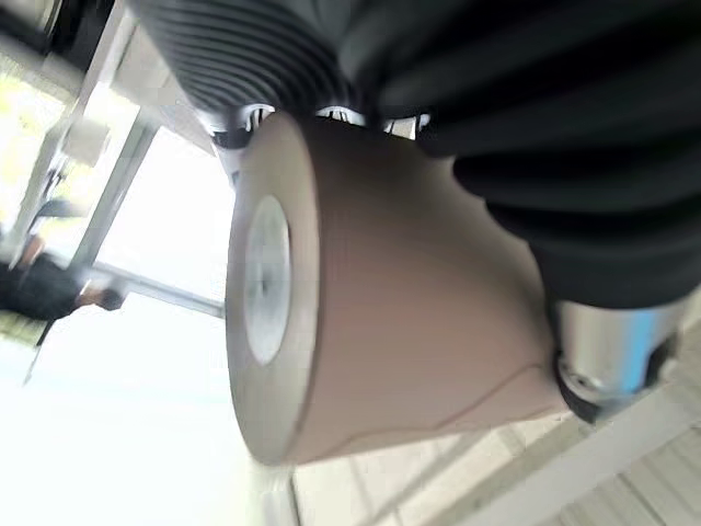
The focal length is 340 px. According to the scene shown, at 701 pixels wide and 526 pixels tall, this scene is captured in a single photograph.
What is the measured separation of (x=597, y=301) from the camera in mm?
73

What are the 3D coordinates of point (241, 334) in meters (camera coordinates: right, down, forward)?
(-0.033, 0.015, 0.097)

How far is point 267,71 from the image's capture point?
0.080 metres

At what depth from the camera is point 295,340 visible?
7.0 centimetres

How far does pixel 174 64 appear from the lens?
0.081 metres

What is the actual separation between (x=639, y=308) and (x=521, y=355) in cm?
2.8

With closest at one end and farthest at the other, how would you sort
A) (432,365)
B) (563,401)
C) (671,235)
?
(671,235), (432,365), (563,401)

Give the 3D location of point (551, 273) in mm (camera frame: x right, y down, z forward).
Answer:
(43, -2, 77)

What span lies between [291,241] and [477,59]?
46mm

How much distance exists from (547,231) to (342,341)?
4.5 centimetres

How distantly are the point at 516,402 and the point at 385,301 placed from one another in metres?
0.051

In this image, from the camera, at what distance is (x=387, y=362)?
0.236 feet

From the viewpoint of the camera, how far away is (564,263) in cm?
7.2

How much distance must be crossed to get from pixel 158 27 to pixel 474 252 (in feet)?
0.277

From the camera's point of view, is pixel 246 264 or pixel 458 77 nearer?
pixel 458 77

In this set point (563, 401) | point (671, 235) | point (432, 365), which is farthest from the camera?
point (563, 401)

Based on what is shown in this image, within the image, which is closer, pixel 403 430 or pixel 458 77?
pixel 458 77

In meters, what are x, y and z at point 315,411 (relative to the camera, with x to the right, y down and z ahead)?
(-0.008, 0.025, 0.065)

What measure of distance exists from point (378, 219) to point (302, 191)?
0.66 inches

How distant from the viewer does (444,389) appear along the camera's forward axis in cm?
8.1

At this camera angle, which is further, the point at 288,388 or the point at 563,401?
the point at 563,401

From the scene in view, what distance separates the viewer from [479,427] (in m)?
0.096

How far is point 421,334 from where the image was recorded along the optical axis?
7.6 cm
